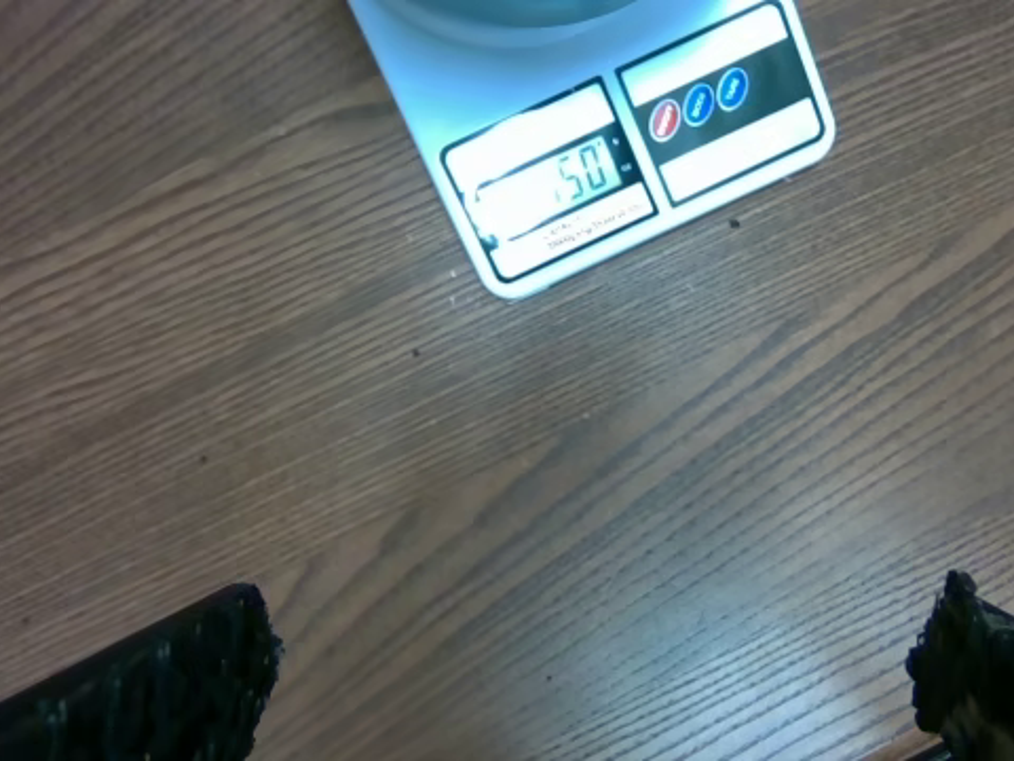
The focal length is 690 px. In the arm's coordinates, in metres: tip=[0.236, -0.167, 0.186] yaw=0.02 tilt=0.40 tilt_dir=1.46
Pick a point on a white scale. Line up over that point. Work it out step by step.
White scale: at (601, 125)
Going straight down, the gripper lands at: (582, 434)
Offset right in the image: about 0.005 m
Offset up in the image: about 0.122 m
Image right, in the arm's axes = (cos(yaw), sin(yaw)) = (cos(0.02), sin(0.02)) = (1.000, 0.020)
Image up, in the arm's axes = (-sin(yaw), cos(yaw)) = (-0.020, 1.000)
Move = offset right * image right + offset up * image up = 0.005 * (1.000, 0.020) + 0.122 * (-0.020, 1.000) = (0.003, 0.122) m
Target = tip + move = (0.236, -0.167) + (0.003, 0.122) = (0.239, -0.045) m
Distance to move = sqrt(0.003^2 + 0.122^2) = 0.122 m
Lined up already (within 0.02 m)? 0.122 >= 0.02, so no
